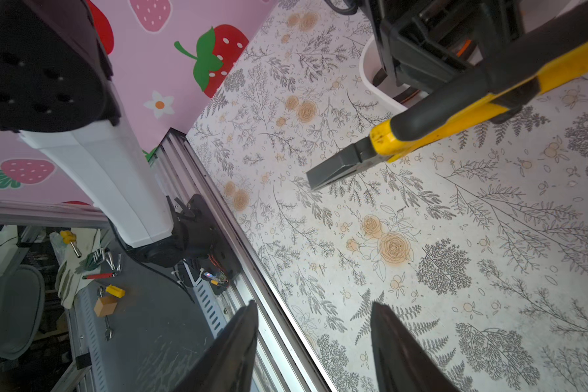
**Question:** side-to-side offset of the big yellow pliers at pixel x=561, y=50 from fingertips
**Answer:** right by 10.2cm

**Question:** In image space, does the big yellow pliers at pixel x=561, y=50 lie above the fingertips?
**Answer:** yes

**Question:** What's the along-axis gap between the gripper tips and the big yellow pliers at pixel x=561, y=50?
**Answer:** about 4.5cm

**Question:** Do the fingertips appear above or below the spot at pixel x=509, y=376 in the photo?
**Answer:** above

